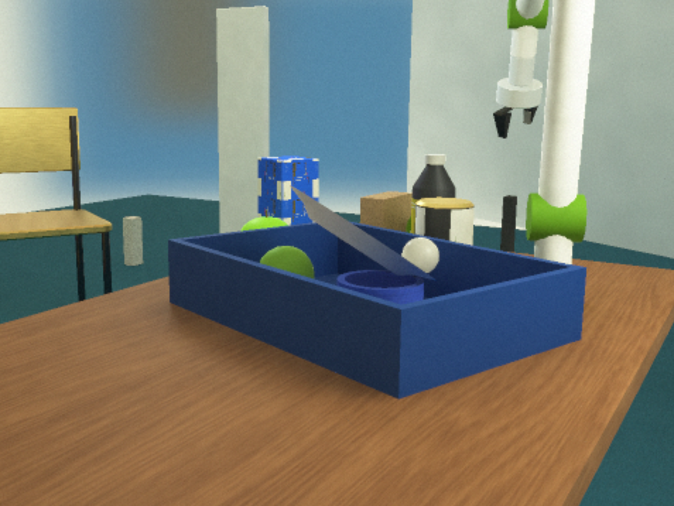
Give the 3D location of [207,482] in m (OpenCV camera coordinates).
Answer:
(-0.082, 0.145, 0.497)

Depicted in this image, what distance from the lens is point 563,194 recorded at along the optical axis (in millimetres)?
888

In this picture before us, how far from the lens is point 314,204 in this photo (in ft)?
2.559

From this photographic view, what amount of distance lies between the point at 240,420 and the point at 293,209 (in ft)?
1.999

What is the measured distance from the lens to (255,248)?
0.975 metres

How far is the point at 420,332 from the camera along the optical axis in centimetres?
64.2

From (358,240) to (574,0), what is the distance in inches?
13.53

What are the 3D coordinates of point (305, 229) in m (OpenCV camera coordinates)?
(-0.041, -0.030, 1.023)

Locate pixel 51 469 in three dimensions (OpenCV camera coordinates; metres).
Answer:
(-0.186, 0.141, 0.510)

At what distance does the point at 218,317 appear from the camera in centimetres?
84.0

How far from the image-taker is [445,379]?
2.207 feet

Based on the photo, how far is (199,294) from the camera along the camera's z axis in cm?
86.4

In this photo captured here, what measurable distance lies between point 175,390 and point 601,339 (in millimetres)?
432

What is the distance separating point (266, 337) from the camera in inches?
30.46

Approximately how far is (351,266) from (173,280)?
9.89 inches

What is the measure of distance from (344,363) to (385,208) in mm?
576

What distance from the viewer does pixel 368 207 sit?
4.082 ft
